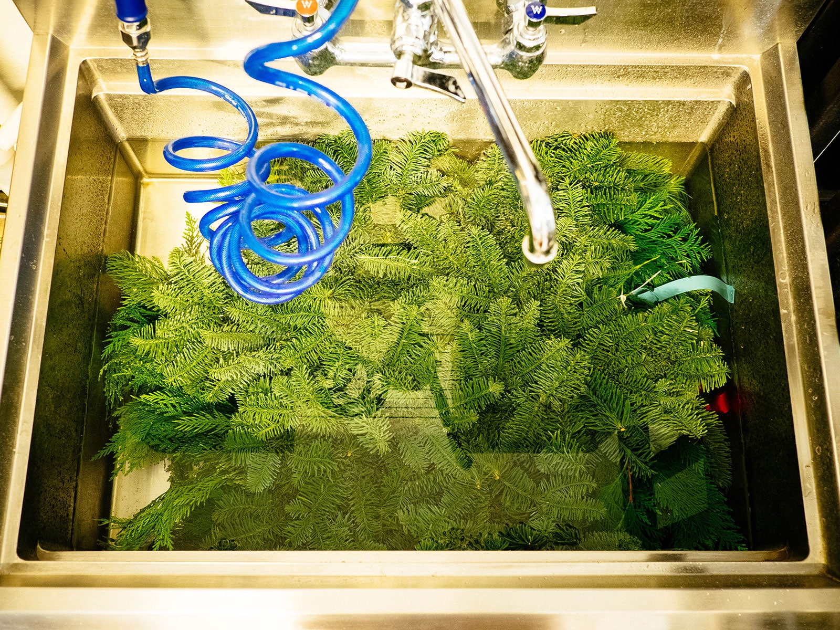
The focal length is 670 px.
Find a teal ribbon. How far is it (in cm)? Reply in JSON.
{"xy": [684, 287], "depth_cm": 61.4}
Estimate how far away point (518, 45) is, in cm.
53.7
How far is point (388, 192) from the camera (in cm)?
61.9
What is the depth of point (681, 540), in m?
0.547
